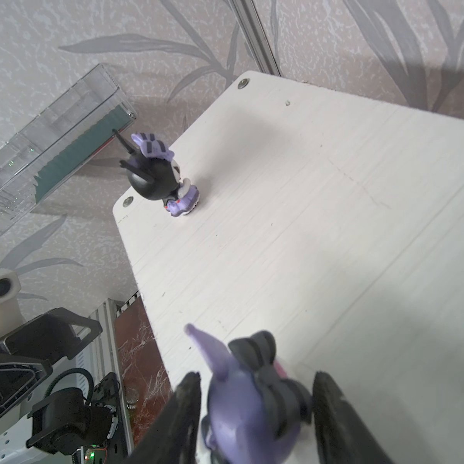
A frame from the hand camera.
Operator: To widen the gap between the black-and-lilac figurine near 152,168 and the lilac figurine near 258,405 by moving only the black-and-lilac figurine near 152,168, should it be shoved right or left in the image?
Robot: left
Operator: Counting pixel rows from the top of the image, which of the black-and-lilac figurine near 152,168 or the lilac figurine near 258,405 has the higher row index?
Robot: the lilac figurine
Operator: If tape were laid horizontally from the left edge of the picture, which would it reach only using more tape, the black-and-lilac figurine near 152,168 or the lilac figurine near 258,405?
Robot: the lilac figurine
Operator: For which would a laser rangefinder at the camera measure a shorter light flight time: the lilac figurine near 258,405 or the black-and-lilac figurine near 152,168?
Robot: the lilac figurine
